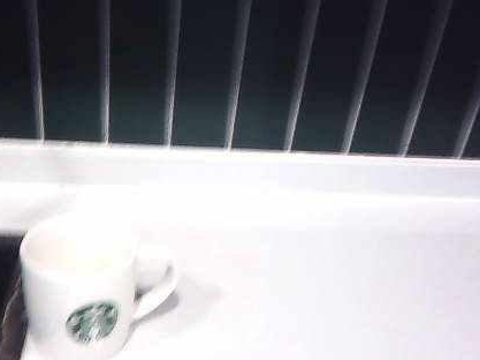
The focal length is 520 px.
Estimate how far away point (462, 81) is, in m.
0.634
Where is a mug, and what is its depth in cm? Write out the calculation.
Pixel: (80, 257)
Edges: (89, 213), (111, 356)
Apparent size = √((111 − 89)² + (356 − 213)²) = 145 px
Real size ≈ 11.4 cm
Depth = focal length × real size / apparent size = 520 × 11.4 / 145 = 40.9 cm
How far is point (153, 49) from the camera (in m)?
0.587
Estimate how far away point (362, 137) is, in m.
0.663
